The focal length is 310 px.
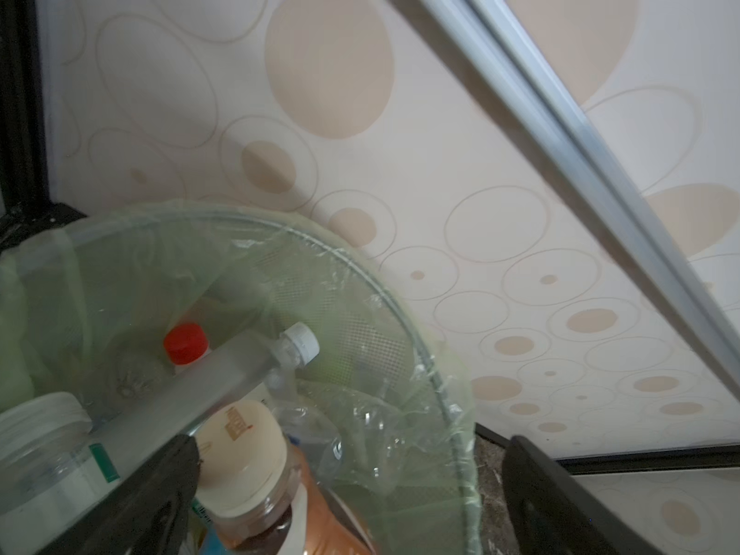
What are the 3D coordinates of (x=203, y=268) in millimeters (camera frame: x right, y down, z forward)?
(-103, -5, 184)

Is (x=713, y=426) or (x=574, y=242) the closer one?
(x=574, y=242)

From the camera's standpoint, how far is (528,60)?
0.214 meters

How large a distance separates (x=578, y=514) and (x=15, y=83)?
441 mm

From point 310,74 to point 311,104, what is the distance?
2.3 cm

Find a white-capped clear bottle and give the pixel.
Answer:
(300, 340)

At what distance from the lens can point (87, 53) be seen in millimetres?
250

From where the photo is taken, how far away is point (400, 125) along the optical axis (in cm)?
28.0

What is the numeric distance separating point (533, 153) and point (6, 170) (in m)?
0.533

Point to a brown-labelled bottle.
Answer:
(264, 500)

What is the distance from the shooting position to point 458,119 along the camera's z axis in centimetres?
27.2

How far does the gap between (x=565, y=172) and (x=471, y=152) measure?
0.252 ft

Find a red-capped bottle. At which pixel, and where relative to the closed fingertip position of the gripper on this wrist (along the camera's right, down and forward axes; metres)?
(185, 342), offset (-0.145, -0.001, 0.151)

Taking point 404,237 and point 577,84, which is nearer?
point 577,84

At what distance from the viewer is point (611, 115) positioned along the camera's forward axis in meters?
0.258

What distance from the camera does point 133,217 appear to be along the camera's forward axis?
13.8 cm

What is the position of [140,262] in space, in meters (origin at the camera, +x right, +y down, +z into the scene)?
(-0.119, -0.007, 0.153)

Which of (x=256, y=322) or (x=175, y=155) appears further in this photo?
(x=175, y=155)

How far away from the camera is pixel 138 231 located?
0.141 metres

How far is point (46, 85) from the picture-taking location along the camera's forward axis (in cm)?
27.1
